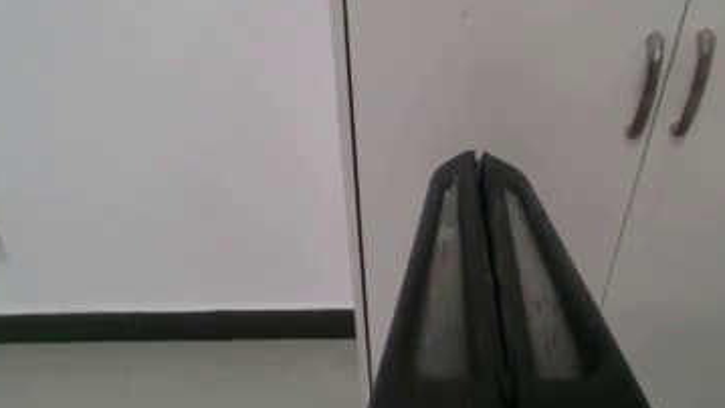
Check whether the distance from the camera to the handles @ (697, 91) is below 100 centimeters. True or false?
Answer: true
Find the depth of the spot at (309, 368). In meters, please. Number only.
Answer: 1.160
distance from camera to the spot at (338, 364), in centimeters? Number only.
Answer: 116.1
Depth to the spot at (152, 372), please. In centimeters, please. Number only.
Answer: 117.2
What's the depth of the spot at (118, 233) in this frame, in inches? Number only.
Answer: 41.6
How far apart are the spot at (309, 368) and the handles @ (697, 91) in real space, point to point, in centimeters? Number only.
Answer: 82.6
